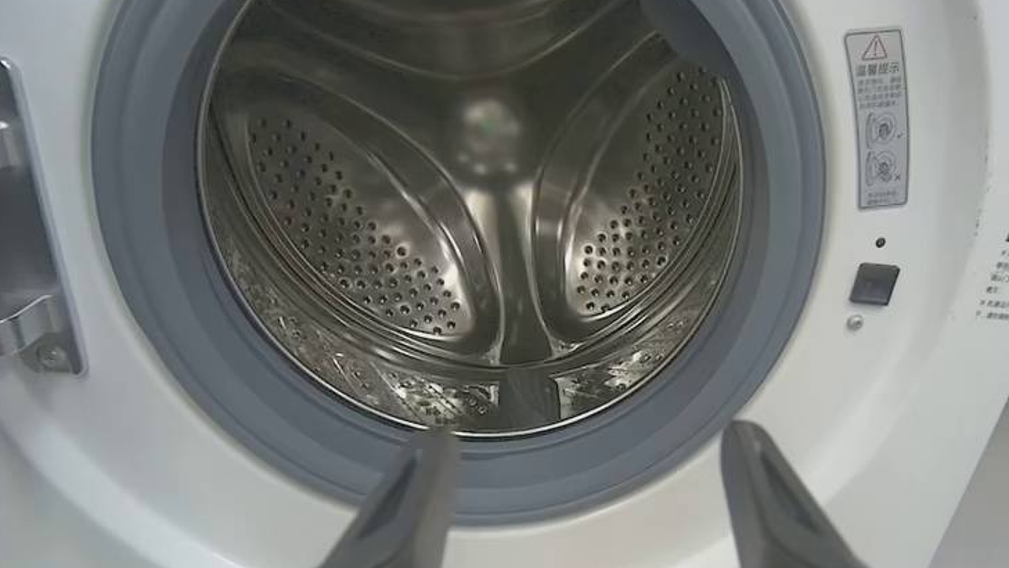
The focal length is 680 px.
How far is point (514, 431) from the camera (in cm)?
41.5
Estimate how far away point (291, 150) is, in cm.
57.0
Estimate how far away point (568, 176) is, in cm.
62.0
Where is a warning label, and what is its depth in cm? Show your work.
Location: (874, 46)
Endpoints: (873, 31), (888, 206)
Size in the image = √((888 − 873)² + (206 − 31)²) = 176 px
True size ≈ 8.0 cm
Depth = focal length × true size ÷ size in the image = 680 × 8.0 ÷ 176 = 30.9 cm
